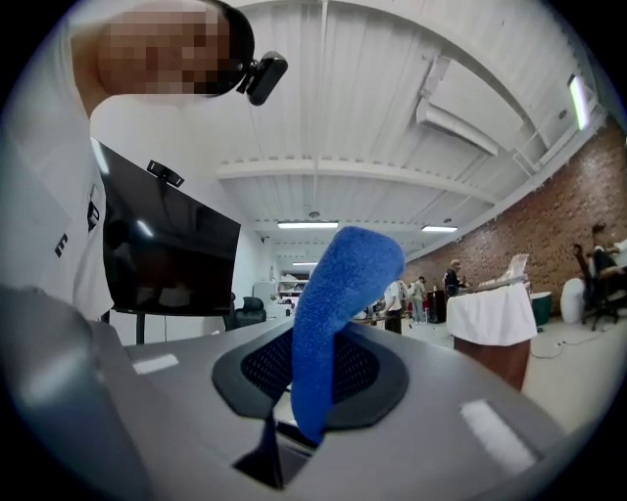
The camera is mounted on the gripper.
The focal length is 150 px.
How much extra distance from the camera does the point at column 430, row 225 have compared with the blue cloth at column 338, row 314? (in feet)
8.8
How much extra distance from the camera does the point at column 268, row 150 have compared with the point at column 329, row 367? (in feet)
5.1
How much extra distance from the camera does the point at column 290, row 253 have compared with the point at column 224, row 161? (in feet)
7.7
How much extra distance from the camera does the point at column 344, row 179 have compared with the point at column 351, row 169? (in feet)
1.1
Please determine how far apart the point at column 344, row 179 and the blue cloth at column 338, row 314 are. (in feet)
7.7
